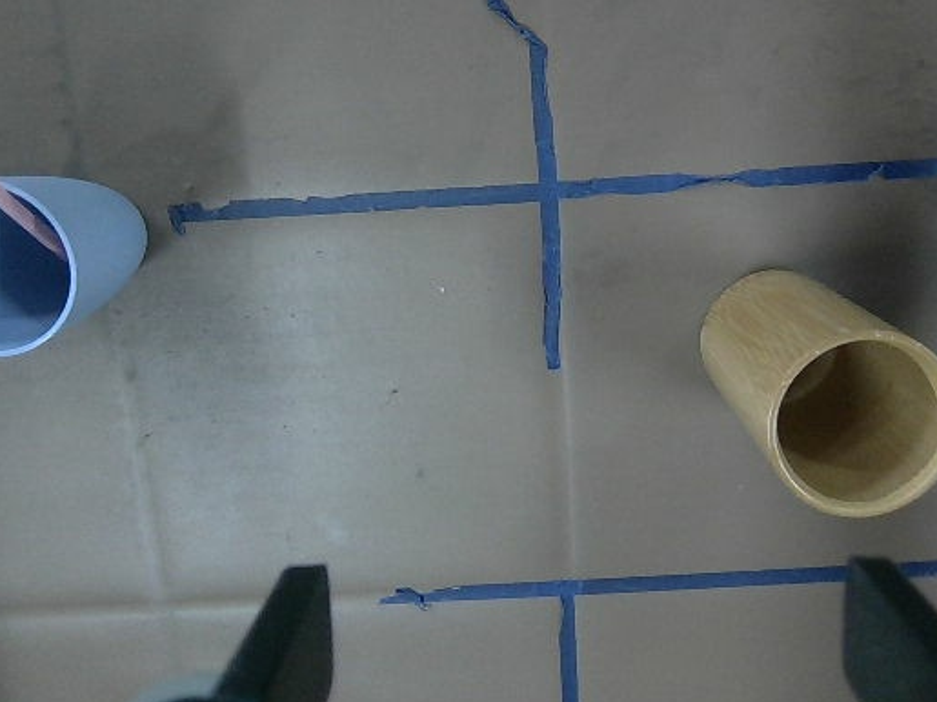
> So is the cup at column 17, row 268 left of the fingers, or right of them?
left
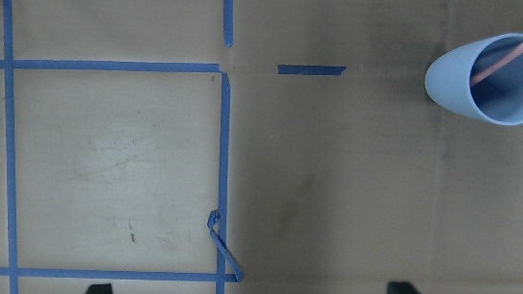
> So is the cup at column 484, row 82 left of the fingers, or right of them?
right
